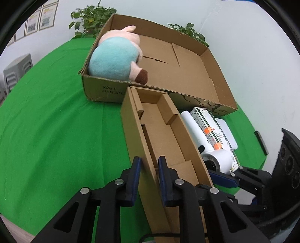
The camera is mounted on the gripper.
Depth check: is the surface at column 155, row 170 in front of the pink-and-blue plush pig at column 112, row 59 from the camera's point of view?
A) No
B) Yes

B

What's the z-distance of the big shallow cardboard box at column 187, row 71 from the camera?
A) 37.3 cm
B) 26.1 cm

A

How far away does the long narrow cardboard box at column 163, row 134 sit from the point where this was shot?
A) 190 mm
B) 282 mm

A

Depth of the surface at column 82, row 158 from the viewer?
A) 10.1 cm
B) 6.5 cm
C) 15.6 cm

C

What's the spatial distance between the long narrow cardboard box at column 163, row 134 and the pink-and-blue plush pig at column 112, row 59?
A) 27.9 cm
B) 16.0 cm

B

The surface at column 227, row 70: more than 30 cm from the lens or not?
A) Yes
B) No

A

